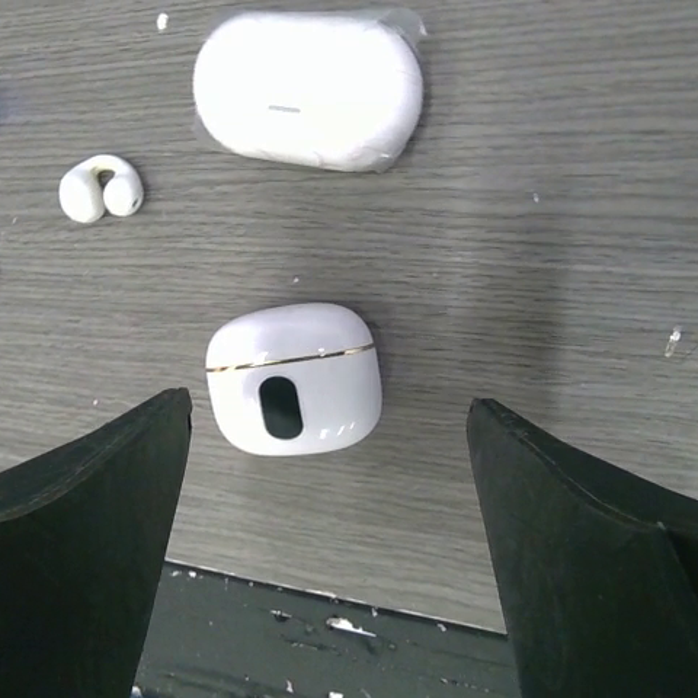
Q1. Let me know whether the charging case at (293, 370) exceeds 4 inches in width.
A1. no

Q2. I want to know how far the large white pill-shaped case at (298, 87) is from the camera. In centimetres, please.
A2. 15.1 centimetres

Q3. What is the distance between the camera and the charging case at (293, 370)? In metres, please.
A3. 0.162 metres

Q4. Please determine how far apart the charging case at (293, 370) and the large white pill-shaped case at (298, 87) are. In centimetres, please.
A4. 7.6 centimetres

